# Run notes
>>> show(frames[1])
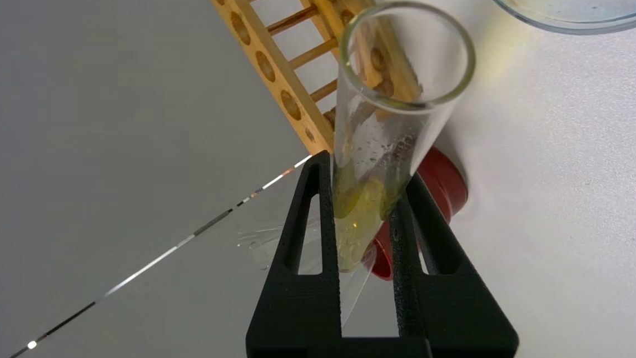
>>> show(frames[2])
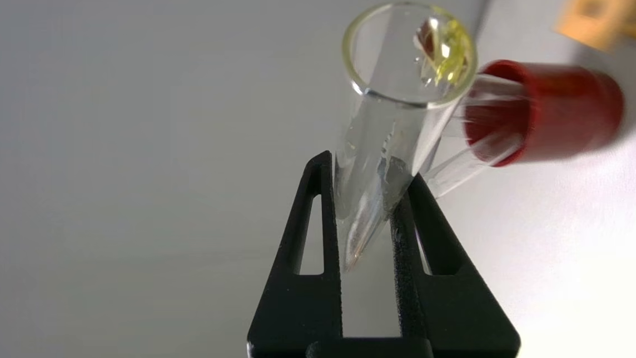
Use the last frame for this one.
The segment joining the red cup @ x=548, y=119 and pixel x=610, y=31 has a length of 67 mm.
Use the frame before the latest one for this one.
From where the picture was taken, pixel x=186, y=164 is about 411 mm away.
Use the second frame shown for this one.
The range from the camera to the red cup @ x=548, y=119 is 244 mm.
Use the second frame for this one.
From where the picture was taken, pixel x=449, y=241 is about 89 mm away.
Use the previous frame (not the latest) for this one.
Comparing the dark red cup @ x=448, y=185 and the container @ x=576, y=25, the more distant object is the dark red cup.
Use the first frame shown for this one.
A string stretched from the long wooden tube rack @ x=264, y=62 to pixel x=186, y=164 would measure 213 mm.
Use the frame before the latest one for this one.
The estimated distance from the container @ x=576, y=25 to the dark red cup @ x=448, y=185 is 164 mm.
